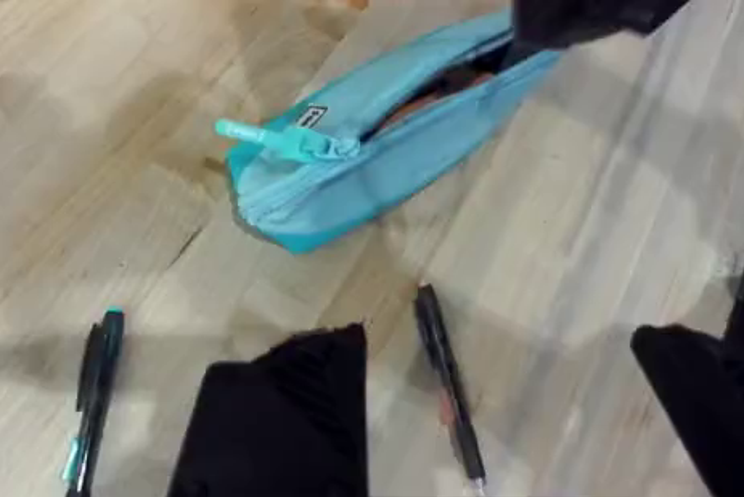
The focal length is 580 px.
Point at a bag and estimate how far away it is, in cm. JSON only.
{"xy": [346, 155], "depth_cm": 28.7}
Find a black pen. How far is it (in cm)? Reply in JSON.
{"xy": [106, 332], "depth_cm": 31.4}
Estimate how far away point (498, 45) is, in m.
0.34
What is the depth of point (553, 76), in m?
0.47
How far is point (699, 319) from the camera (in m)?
0.47
